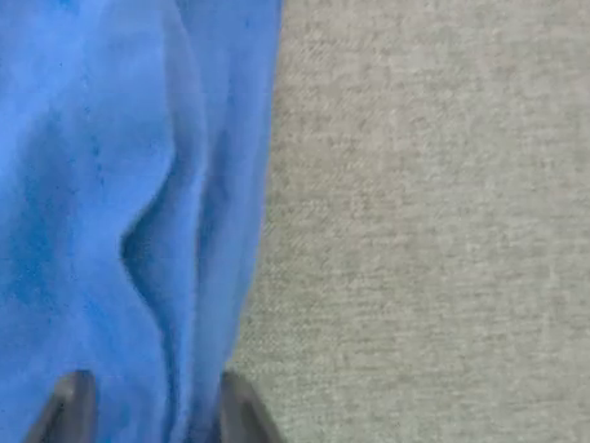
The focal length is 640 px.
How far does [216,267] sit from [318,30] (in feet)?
0.175

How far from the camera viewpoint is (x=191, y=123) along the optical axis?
0.128m

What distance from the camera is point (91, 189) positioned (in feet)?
0.398

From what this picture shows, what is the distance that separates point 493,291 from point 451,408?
0.025 meters

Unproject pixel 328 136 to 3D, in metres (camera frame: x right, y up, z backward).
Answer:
(0.006, 0.016, -0.137)

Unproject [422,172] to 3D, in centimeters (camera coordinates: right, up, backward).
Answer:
(2.4, 0.9, -13.9)

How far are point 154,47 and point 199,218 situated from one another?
0.033 meters

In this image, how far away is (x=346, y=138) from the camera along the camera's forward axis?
5.44 inches

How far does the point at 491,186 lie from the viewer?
0.142 metres

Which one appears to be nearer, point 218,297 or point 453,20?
point 218,297

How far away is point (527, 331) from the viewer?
13.6cm

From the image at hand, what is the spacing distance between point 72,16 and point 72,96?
0.019 meters

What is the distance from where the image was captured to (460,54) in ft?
0.486

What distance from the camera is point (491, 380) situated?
13.2 centimetres

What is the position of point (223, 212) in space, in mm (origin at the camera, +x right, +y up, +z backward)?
(-14, 2, -129)

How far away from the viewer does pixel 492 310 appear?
0.135m

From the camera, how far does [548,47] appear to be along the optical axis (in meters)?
0.153

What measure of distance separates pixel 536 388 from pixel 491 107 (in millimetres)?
57

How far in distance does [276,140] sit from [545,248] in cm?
5.8
